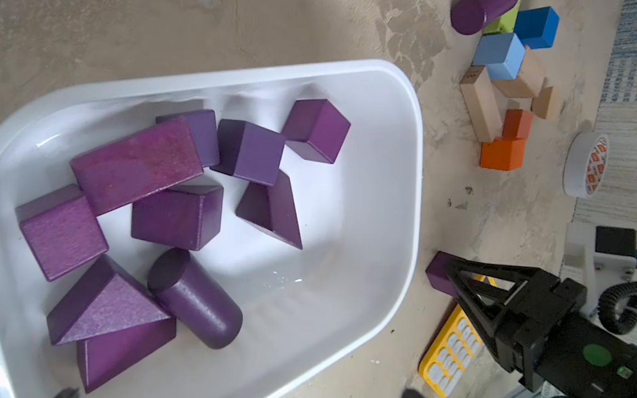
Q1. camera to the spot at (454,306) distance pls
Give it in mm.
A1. 473 millimeters

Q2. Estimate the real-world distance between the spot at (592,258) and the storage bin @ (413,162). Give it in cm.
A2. 21.4 centimeters

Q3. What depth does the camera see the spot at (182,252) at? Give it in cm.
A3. 20.1 centimeters

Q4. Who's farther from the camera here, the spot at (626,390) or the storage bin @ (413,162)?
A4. the spot at (626,390)

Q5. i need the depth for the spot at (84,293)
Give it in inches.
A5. 6.4 inches

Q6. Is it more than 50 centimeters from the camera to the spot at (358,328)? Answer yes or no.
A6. no

